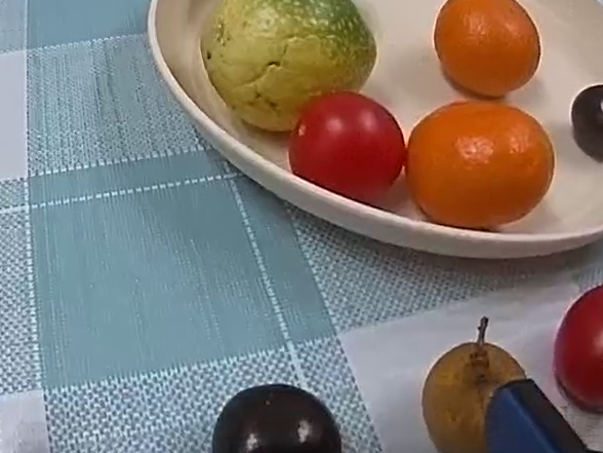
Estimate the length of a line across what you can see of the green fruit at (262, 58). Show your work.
Physical span ≈ 4.6 cm
Edge pixels: (214, 87), (353, 5)
Apparent span = sqrt((353 - 214)^2 + (87 - 5)^2) = 161 px
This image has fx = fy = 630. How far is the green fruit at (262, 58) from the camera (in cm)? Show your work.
Distance = focal length * physical span / apparent span = 630 * 4.6 / 161 = 18.0 cm
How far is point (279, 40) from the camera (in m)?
0.17
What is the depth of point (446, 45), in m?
0.20
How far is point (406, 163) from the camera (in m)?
0.16
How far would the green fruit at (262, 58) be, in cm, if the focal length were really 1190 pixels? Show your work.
Distance = focal length * physical span / apparent span = 1190 * 4.6 / 161 = 34.0 cm
